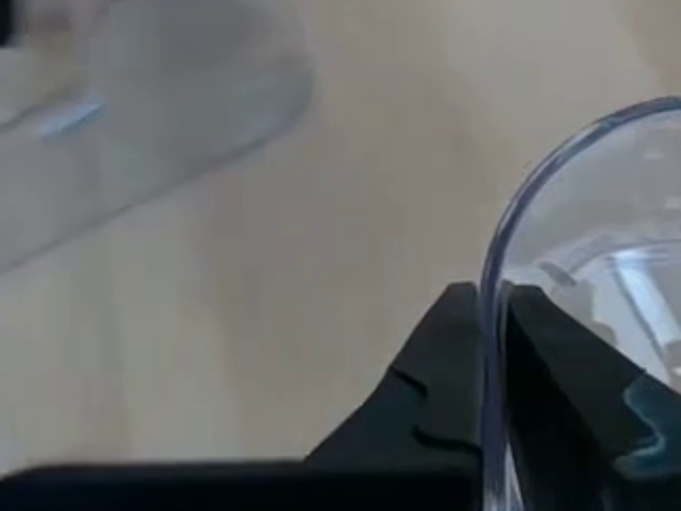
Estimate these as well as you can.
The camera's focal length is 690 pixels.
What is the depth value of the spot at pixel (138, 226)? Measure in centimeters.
Roughly 33.1 centimetres.

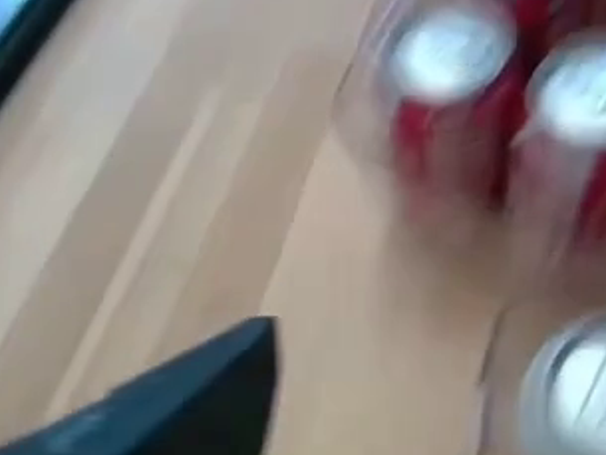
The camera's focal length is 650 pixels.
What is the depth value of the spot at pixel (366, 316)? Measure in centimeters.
Roughly 35.0 centimetres.

